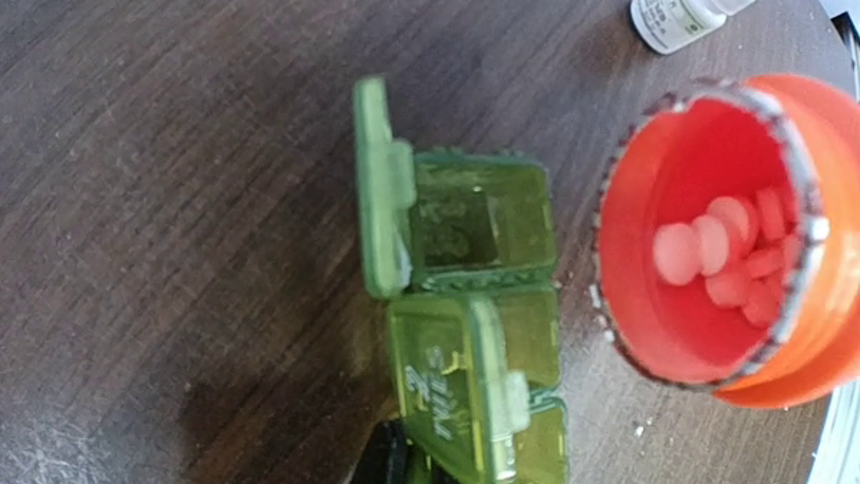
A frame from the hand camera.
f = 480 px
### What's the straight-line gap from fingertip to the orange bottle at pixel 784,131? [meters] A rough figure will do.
Around 0.09 meters, I'd say.

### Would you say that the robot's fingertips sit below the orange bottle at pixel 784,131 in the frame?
Yes.

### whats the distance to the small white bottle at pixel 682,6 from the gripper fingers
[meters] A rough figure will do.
0.17 meters from the fingertips.

